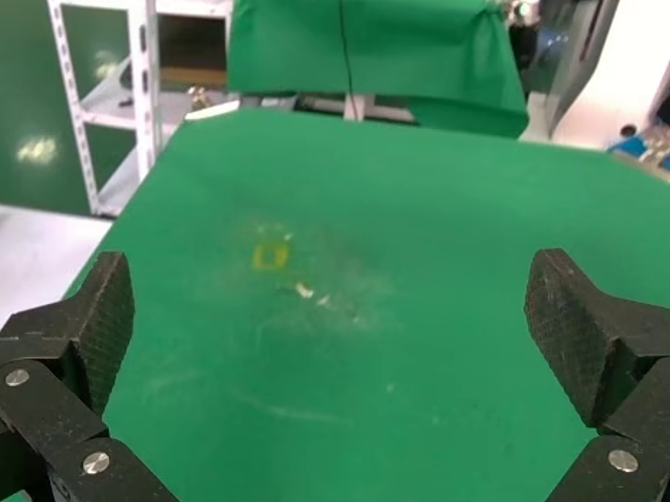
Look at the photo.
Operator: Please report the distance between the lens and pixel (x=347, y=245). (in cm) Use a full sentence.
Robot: Along the camera's viewing axis, pixel (x=347, y=245) is 61.0 cm out.
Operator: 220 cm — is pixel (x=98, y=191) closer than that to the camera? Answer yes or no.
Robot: Yes
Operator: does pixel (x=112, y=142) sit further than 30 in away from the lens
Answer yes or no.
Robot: Yes
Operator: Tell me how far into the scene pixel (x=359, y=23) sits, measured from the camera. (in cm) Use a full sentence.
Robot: In camera coordinates, pixel (x=359, y=23) has a depth of 125.1 cm.
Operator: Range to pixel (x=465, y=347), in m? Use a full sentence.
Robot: Along the camera's viewing axis, pixel (x=465, y=347) is 0.526 m out.
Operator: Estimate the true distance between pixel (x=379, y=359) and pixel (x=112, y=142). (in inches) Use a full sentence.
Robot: The vector from pixel (x=379, y=359) to pixel (x=112, y=142) has a length of 66.2 in.
